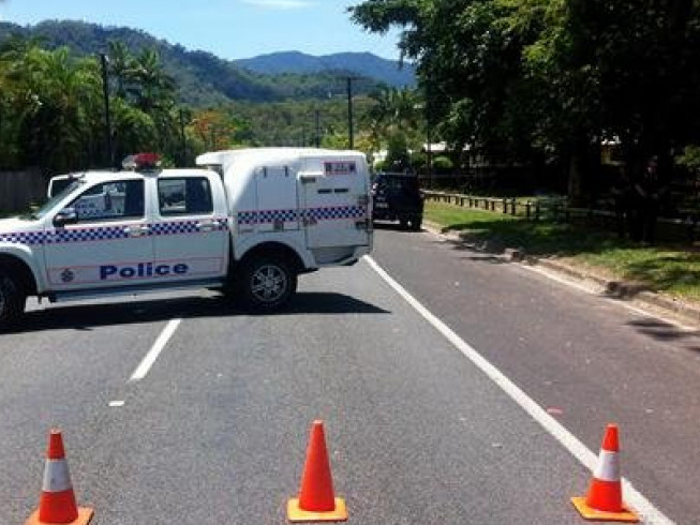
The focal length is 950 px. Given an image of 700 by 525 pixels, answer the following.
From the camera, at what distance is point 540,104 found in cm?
2363

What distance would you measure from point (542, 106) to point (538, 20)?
10.2 feet

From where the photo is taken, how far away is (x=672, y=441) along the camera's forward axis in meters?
6.57

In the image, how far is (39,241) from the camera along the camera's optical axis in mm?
11077

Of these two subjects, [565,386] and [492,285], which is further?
[492,285]

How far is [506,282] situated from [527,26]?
1181 cm

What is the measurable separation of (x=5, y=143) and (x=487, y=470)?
34.8 m

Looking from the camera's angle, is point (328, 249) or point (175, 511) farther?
point (328, 249)

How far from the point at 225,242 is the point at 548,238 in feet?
40.3

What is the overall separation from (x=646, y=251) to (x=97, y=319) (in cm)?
1066

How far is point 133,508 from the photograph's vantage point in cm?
524

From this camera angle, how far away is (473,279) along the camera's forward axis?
55.3 feet

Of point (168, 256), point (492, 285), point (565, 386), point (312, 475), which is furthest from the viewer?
point (492, 285)

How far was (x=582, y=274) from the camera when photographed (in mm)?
16672

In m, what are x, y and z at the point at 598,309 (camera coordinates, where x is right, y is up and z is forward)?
(3.45, -0.65, 13.17)

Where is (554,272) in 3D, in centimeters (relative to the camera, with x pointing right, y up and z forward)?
(388, -19, 1800)

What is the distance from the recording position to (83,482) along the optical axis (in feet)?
18.5

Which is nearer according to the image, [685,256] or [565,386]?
[565,386]

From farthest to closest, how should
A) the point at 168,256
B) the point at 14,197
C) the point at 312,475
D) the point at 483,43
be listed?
1. the point at 483,43
2. the point at 14,197
3. the point at 168,256
4. the point at 312,475

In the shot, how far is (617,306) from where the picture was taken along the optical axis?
13400 mm

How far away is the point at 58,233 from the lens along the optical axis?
36.6ft

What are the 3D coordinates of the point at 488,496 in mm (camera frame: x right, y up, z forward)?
(790, -1338, 5424)

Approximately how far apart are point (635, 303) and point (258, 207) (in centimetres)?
567
